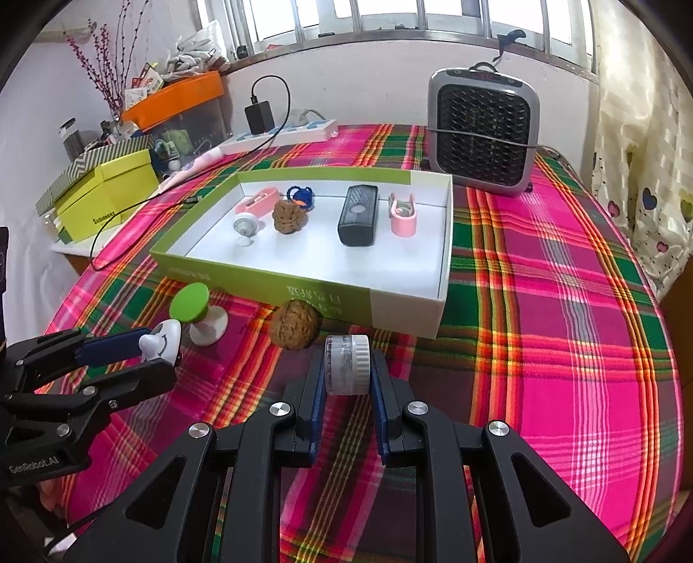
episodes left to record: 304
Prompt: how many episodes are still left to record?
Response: 304 episodes

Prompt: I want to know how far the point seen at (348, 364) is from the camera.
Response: 105 millimeters

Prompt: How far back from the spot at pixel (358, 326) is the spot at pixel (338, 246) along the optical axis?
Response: 53 millimeters

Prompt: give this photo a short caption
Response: robot gripper holding a small container over a plaid tablecloth

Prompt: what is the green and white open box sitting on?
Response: a table with a plaid cloth

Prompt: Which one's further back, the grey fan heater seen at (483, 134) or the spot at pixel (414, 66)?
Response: the spot at pixel (414, 66)

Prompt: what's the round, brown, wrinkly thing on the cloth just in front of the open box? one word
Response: walnut

